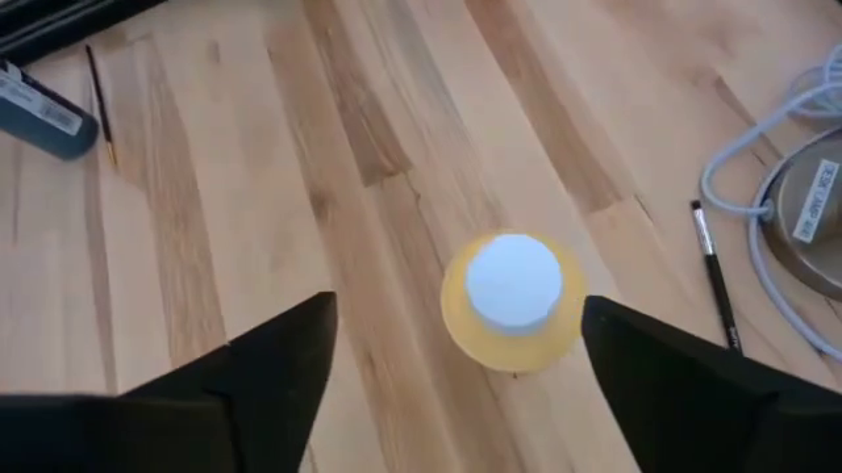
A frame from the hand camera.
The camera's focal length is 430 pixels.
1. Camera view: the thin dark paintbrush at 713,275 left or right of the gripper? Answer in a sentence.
To grasp the thin dark paintbrush at 713,275, the jaws have to slide right.
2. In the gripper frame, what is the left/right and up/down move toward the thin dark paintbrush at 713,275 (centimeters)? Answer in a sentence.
The in-plane displacement from the gripper axis to the thin dark paintbrush at 713,275 amounts to 16.7 centimeters right and 5.6 centimeters down.
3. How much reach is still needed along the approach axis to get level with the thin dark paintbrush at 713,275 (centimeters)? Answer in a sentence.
Ignoring sideways offset, the thin dark paintbrush at 713,275 is ahead of the fingertips along the gripper's axis by 13.8 centimeters.
